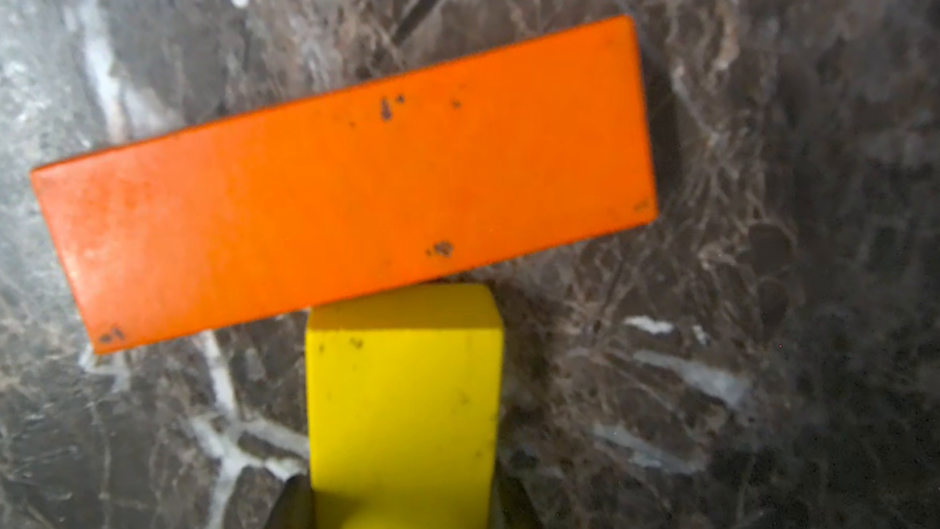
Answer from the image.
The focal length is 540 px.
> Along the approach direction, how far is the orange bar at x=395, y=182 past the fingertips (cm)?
About 0.8 cm.
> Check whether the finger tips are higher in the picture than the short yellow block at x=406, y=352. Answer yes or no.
No.
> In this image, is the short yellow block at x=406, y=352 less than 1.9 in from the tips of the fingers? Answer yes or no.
Yes.
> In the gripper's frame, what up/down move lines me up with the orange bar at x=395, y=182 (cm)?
Up 5.4 cm.
